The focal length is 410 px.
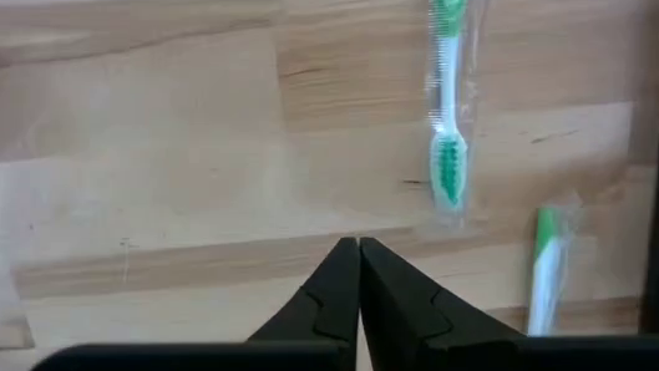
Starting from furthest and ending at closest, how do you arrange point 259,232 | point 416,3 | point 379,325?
point 259,232
point 416,3
point 379,325

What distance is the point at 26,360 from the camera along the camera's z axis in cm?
18.9

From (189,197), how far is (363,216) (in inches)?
2.87

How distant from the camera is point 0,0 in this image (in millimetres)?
149

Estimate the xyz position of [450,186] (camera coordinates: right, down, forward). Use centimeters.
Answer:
(5.0, 0.0, 16.7)

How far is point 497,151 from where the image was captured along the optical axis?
6.45 inches

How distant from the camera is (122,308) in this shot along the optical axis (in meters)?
0.182

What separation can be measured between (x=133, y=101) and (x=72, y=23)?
1.39 inches

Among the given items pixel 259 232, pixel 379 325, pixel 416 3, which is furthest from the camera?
pixel 259 232

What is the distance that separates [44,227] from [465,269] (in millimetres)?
184

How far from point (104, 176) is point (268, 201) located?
0.226 ft

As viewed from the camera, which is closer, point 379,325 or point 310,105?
point 379,325

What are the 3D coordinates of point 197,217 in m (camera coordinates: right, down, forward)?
(-0.056, 0.013, 0.171)

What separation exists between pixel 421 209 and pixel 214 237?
89mm

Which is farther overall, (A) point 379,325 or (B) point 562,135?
(B) point 562,135

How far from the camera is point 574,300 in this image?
18.1cm

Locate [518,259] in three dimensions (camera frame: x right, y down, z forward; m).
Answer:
(0.083, 0.032, 0.176)

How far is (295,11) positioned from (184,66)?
1.87 inches

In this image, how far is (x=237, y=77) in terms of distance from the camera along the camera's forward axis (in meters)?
0.157

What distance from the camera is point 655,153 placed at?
16.5 cm

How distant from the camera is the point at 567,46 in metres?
0.154

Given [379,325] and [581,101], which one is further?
[581,101]

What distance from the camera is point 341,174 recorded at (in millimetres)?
166
